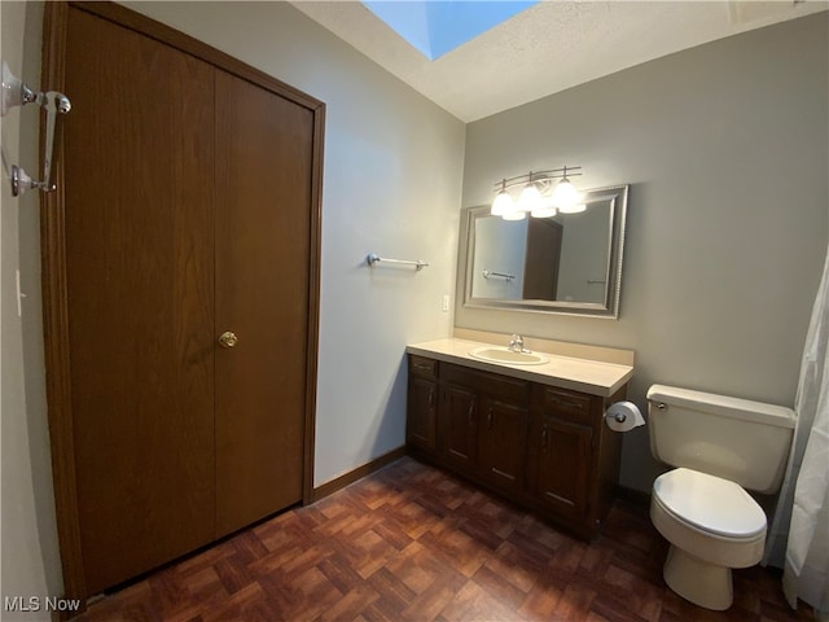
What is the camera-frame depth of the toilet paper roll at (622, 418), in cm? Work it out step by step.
Edge pixels: (604, 417), (643, 417)
True size parallel to the image plane ≈ 18.5 cm
Apparent size = 643 - 604 = 39 px
Focal length ≈ 340 px
Distance from the camera = focal length × true size / apparent size = 340 × 18.5 / 39 = 161.3 cm
